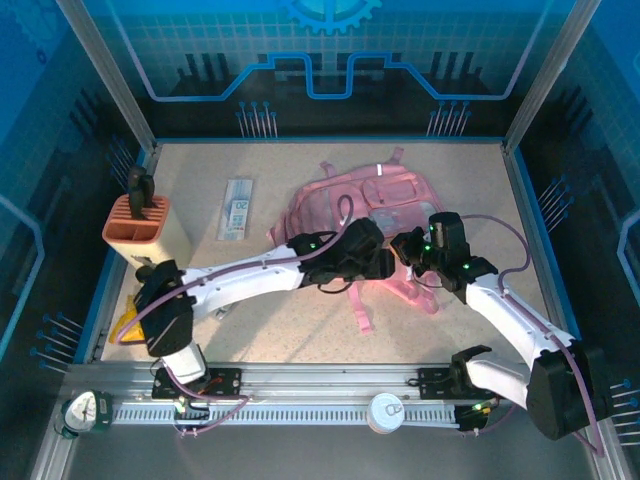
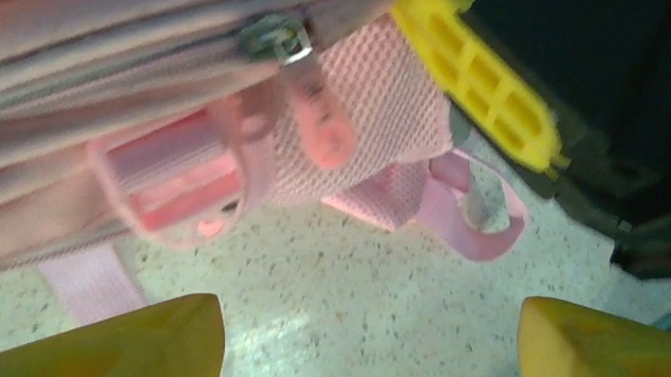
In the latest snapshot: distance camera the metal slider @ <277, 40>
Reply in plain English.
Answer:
The range from the camera to the metal slider @ <277, 40> is 4.5in.
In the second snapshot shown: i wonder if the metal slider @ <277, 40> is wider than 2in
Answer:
No.
